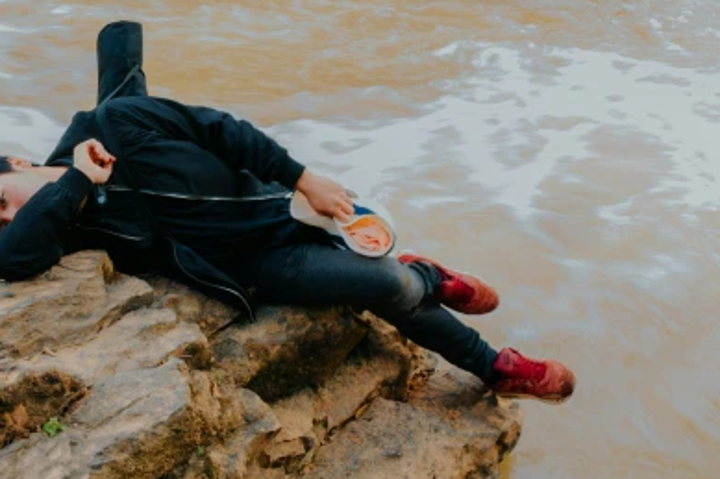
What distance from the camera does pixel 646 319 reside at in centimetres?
406

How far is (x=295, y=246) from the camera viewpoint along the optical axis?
3199 mm

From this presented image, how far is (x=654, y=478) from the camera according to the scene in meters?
3.30

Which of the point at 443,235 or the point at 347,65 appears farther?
the point at 347,65

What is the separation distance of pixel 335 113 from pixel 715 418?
2816mm

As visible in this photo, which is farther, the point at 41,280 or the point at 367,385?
the point at 367,385

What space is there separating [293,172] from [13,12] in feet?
14.9

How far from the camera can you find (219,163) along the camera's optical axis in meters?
3.16

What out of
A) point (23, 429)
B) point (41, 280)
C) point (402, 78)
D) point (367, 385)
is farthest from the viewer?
point (402, 78)

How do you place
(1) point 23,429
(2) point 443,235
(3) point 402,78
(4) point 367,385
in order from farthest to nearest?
(3) point 402,78
(2) point 443,235
(4) point 367,385
(1) point 23,429

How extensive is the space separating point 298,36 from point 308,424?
4196mm

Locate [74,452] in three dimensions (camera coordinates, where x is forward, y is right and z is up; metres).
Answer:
(2.27, -0.65, -0.49)

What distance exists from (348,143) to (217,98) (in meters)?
0.88

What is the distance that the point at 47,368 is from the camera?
2.41m

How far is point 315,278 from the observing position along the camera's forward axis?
3117 mm

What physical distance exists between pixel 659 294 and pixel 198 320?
80.0 inches

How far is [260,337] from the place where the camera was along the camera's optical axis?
307 centimetres

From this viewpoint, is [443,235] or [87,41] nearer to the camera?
[443,235]

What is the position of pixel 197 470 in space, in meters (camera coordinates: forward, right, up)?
(2.45, -0.40, -0.56)

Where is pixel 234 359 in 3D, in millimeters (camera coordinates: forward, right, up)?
(2992, -377, -357)

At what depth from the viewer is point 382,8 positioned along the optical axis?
24.2 feet

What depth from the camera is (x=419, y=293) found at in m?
3.22

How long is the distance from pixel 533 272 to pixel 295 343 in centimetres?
153
